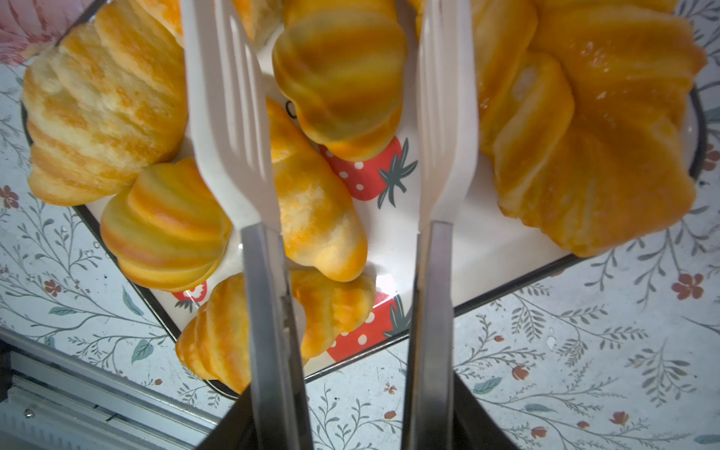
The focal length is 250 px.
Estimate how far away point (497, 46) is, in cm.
11.1
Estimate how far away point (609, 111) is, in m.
0.111
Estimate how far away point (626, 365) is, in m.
0.179
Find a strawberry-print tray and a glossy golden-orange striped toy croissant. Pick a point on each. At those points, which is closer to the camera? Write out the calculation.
Strawberry-print tray: at (506, 255), depth ≈ 16.5 cm
Glossy golden-orange striped toy croissant: at (341, 45), depth ≈ 10.8 cm
Compare the depths: 10.8 < 16.5
Closer: glossy golden-orange striped toy croissant
